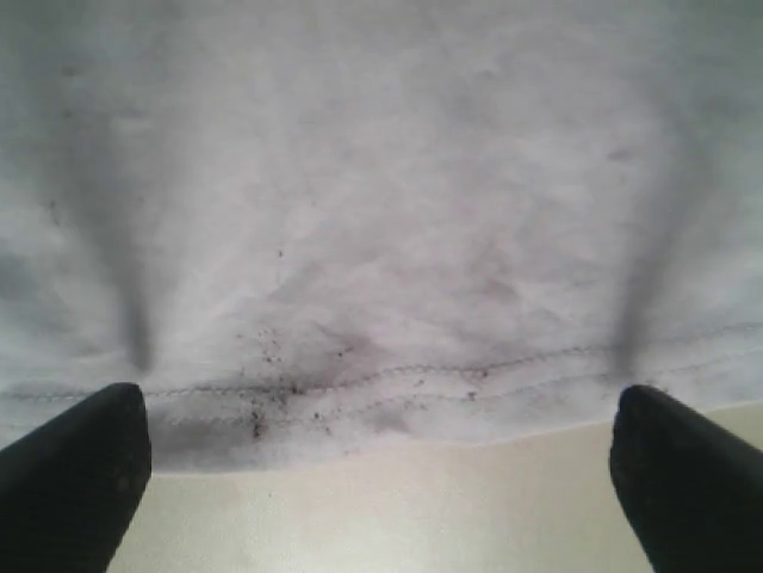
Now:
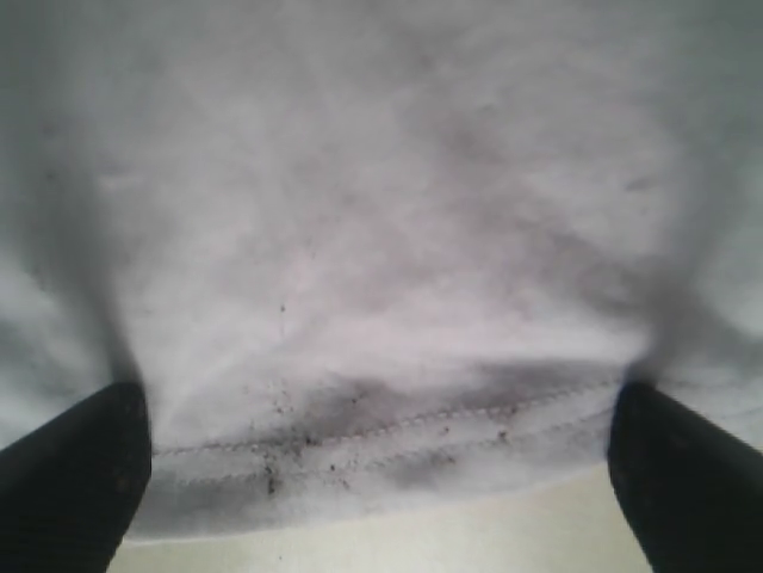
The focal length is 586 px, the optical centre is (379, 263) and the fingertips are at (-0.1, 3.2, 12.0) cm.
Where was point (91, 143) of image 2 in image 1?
[107, 85]
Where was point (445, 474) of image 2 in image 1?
[417, 419]
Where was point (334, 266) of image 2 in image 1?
[331, 217]
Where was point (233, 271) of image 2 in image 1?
[235, 217]
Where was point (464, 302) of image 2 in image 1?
[449, 259]
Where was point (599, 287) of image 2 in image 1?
[576, 251]
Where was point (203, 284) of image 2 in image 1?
[207, 229]
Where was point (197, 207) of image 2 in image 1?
[205, 152]
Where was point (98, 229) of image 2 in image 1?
[111, 170]
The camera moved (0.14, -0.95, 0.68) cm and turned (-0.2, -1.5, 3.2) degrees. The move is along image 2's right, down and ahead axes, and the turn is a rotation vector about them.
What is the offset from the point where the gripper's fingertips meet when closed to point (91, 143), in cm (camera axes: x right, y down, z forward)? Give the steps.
Match in image 1: (107, 85)
Lens distortion: small
Corrected for the turn = (107, 85) rotated by (0.2, 1.5, -3.2) degrees = (116, 100)
Disparity in y = 100 − 143 = -43 px
Pixels from centre = 100 − 263 = -163 px
Depth = (focal length × move down − pixels from centre × move ahead) ÷ disparity = (586 × (-0.95) − (-163) × 0.68) ÷ (-43) = (-556.7 − (-110.84)) ÷ (-43) = -445.86 ÷ (-43) = 10.4 cm
Right of the camera = (x − centre x) × depth ÷ focal length = (91 − 379) × 10.4 ÷ 586 = -5.1 cm
Down from the camera = (y − centre y) × depth ÷ focal length = (143 − 263) × 10.4 ÷ 586 = -2.1 cm
From the fingertips = (right, down, depth) − fingertips = (-5.1, -2.1, 10.4) − (-0.1, 3.2, 12.0) = (-5.0, -5.3, -1.6) cm
Between the fingers? no
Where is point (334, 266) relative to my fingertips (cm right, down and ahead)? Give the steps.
Match in image 1: (331, 217)
Lens distortion: small
Corrected for the turn = (331, 217) rotated by (0.2, 1.5, -3.2) degrees = (344, 217)
Disparity in y = 217 − 266 = -49 px
Pixels from centre = 217 − 263 = -46 px
Depth = (focal length × move down − pixels from centre × move ahead) ÷ disparity = (586 × (-0.95) − (-46) × 0.68) ÷ (-49) = (-556.7 − (-31.28)) ÷ (-49) = -525.42 ÷ (-49) = 10.7 cm
Right of the camera = (x − centre x) × depth ÷ focal length = (334 − 379) × 10.7 ÷ 586 = -0.8 cm
Down from the camera = (y − centre y) × depth ÷ focal length = (266 − 263) × 10.7 ÷ 586 = 0.1 cm
From the fingertips = (right, down, depth) − fingertips = (-0.8, 0.1, 10.7) − (-0.1, 3.2, 12.0) = (-0.7, -3.1, -1.3) cm
Between the fingers? no
